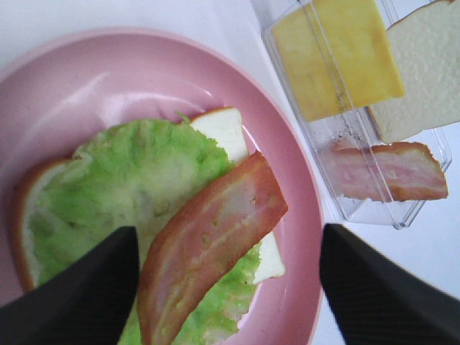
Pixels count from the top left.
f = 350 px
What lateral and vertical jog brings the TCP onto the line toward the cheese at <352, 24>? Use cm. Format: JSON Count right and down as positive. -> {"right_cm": 8, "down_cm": -7}
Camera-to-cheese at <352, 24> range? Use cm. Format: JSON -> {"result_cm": 23}
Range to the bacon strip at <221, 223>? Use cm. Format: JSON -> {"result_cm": 18}
